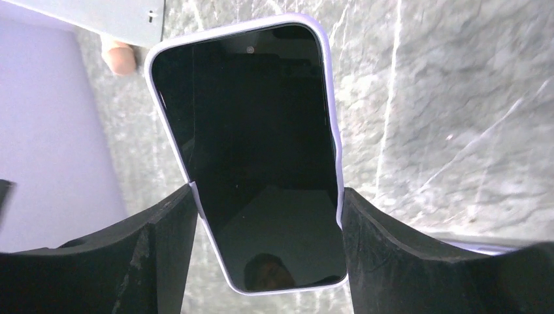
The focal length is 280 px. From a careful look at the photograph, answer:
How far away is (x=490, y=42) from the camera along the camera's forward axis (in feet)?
0.601

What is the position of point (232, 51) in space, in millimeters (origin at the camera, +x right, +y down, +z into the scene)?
(-19, -41, 110)

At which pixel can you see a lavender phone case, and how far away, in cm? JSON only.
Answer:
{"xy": [333, 121], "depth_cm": 12.3}

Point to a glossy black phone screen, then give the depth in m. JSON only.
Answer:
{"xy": [254, 144], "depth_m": 0.128}

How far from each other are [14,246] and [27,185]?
0.125 metres

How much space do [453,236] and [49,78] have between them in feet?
2.796

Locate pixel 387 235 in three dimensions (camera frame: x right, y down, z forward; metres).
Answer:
(0.031, 0.023, 0.083)

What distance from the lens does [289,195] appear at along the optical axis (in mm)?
139

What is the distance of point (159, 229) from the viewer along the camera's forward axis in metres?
0.095

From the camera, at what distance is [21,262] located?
4.6 cm

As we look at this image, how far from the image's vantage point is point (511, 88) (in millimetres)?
181

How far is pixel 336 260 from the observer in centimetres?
15.5

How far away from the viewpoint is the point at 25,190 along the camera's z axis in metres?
0.596

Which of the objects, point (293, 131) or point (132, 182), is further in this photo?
point (132, 182)

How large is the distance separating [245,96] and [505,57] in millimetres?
175

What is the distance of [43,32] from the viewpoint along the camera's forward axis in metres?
0.673

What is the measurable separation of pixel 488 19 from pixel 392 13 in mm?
64

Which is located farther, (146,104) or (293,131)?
(146,104)

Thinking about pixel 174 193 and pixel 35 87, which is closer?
pixel 174 193
